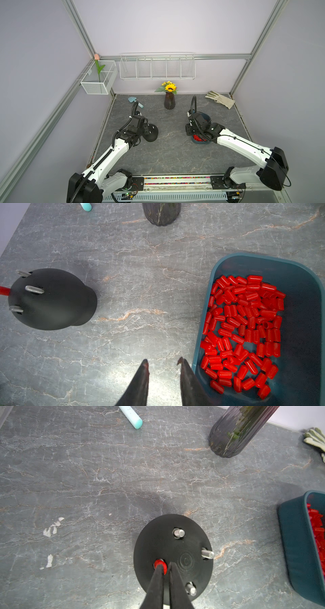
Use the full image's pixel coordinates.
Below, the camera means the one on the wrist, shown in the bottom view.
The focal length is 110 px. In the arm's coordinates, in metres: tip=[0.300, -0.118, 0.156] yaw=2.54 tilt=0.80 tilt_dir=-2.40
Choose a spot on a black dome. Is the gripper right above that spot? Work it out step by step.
Black dome: at (184, 547)
Spot straight below the gripper: (147, 555)
Error right in the image ≈ 0.030 m
Error up in the image ≈ 0.017 m
Image right, in the arm's axes = (cos(yaw), sin(yaw)) = (cos(2.54), sin(2.54)) = (-0.824, 0.566)
Image up, in the arm's axes = (-sin(yaw), cos(yaw)) = (-0.566, -0.824)
Move = error right × image right + error up × image up = 0.030 × (-0.824, 0.566) + 0.017 × (-0.566, -0.824) = (-0.034, 0.003) m
Target = tip + move = (0.300, -0.118) + (-0.034, 0.003) = (0.266, -0.115) m
Length of the move = √((-0.034)² + 0.003²) = 0.034 m
Lined up (within 0.02 m)? 0.034 ≥ 0.02, so no
